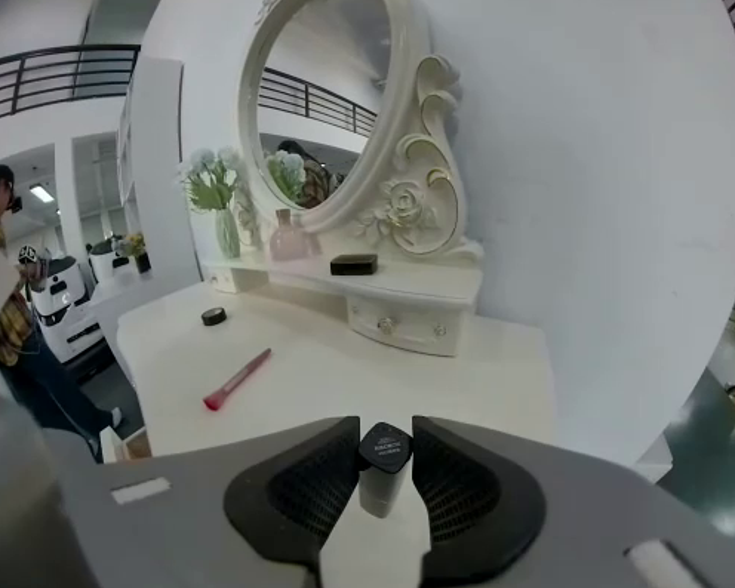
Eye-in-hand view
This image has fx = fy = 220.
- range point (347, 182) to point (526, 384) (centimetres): 41
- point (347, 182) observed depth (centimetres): 38
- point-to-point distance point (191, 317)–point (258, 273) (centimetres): 22
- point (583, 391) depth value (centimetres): 29
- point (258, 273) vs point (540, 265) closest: point (540, 265)
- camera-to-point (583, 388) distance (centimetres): 29
